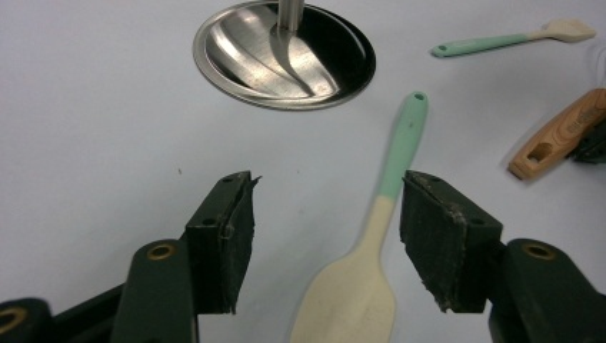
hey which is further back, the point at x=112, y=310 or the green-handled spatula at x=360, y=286 The green-handled spatula at x=360, y=286
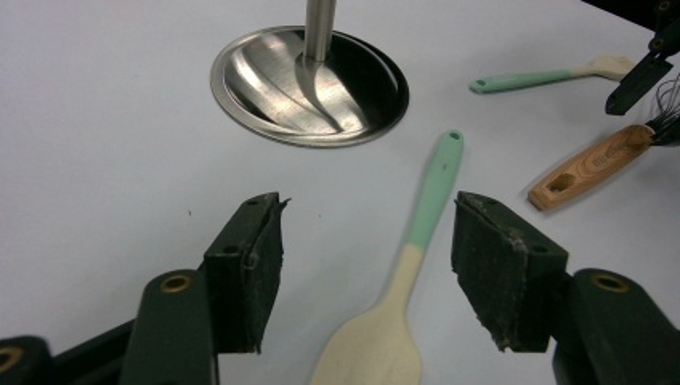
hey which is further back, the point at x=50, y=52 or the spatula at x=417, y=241 The point at x=50, y=52
